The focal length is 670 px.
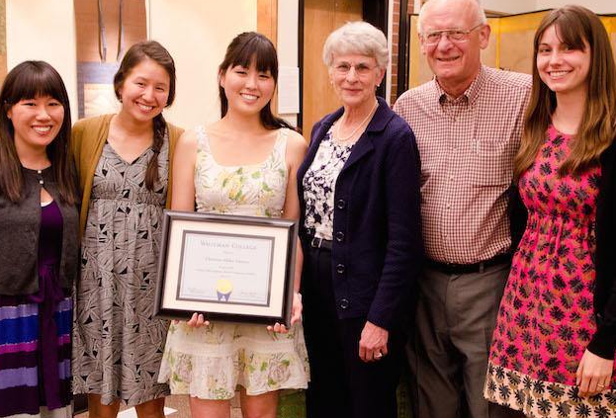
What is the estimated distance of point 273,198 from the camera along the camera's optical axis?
2.14 metres

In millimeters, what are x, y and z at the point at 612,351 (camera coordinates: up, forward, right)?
(-366, 1708, 782)

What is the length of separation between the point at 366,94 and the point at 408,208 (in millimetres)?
384

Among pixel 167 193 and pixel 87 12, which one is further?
pixel 87 12

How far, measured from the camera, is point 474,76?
7.08ft

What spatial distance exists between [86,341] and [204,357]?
435mm

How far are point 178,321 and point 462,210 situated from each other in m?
0.96

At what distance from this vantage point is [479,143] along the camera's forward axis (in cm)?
211

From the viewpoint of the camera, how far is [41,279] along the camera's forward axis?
207 cm

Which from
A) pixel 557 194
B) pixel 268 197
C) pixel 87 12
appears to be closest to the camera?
pixel 557 194

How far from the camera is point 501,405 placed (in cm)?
201

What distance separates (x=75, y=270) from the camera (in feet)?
7.08

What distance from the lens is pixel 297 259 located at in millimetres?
2119

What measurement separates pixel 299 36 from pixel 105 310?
316 cm

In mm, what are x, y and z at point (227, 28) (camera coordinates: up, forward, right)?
(1304, 4865, -578)

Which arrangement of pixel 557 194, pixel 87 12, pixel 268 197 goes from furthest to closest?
1. pixel 87 12
2. pixel 268 197
3. pixel 557 194

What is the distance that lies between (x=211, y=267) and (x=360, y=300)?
0.47 metres

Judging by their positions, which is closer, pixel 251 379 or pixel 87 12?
pixel 251 379

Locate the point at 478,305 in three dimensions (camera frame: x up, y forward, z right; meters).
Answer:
(-0.31, 2.10, 0.54)

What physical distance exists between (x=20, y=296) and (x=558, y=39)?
1732mm

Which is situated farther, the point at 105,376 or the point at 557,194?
the point at 105,376

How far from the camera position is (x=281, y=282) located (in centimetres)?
201

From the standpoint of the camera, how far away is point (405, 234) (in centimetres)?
198
